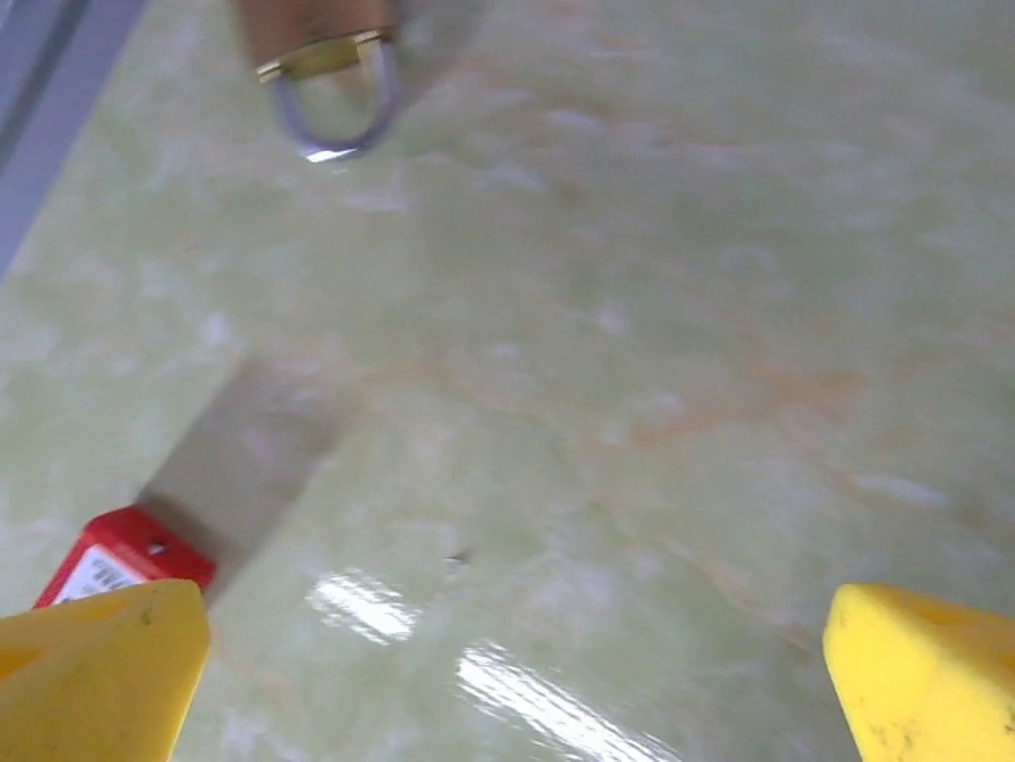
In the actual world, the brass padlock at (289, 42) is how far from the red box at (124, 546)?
The distance is about 16.5 centimetres.
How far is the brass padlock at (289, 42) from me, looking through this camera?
It's roughly 18.9 centimetres from the lens.
